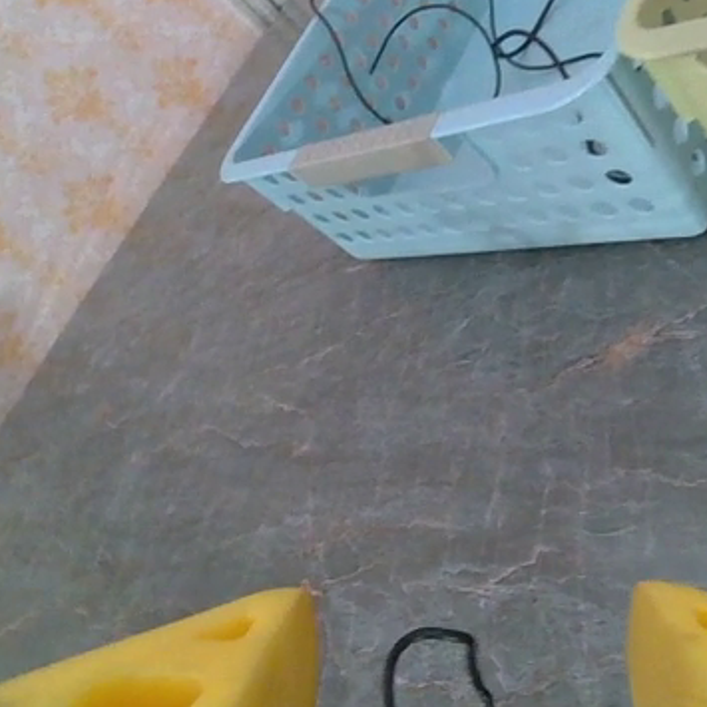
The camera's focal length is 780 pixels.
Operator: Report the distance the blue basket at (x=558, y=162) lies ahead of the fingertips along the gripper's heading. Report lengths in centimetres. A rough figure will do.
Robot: 18 centimetres
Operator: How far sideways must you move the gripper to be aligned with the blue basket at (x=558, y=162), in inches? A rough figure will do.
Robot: right: 1 inch
